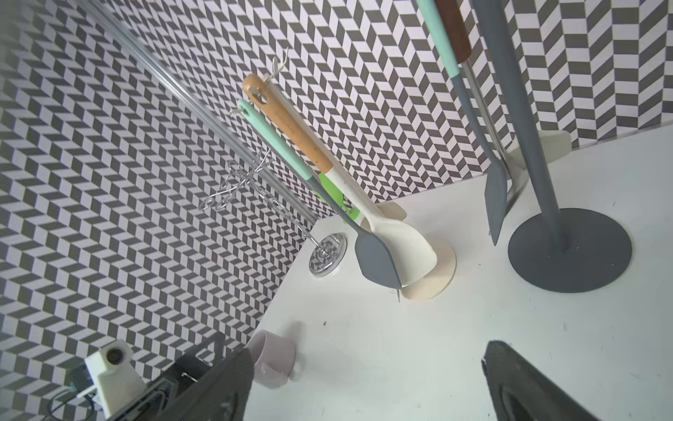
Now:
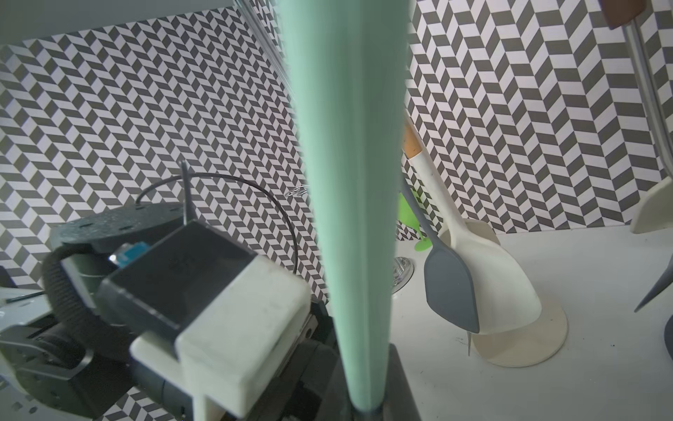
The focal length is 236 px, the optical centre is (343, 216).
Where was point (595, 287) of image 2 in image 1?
[468, 225]
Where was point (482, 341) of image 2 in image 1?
[405, 288]
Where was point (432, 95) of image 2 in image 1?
[332, 85]
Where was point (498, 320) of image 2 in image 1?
[412, 273]
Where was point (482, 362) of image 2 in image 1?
[408, 302]
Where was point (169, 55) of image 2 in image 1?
out of view
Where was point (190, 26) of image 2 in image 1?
out of view
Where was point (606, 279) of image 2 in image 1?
[473, 218]
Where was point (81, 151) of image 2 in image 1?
out of view
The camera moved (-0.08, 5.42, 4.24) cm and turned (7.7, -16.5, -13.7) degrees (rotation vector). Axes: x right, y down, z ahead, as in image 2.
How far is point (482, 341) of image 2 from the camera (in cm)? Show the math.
In image 1: (405, 288)
Lens distortion: small, but non-square pixels can throw off triangulation
Depth by eye ~ 33.7 cm
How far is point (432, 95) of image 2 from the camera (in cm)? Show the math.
In image 1: (332, 85)
Lens distortion: small, but non-square pixels can throw off triangulation
Depth by eye ~ 49.2 cm
